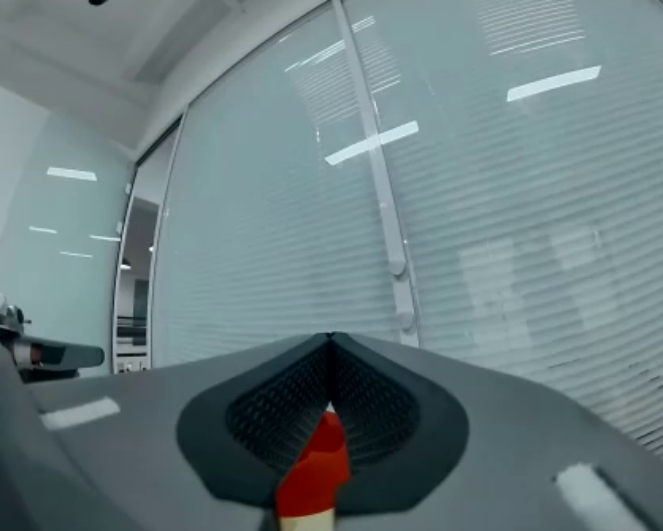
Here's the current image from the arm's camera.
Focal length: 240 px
If I'm looking through this camera, how far away is pixel [555, 257]?
a: 59.8 cm b: 31.1 cm
b
What's the camera depth reading for pixel [219, 68]?
a: 300.5 cm b: 101.9 cm c: 59.4 cm d: 175.0 cm
b
Ranking pixel [473, 145] and pixel [344, 68] by distance from the camera, which comes out farther?
a: pixel [473, 145] b: pixel [344, 68]
b
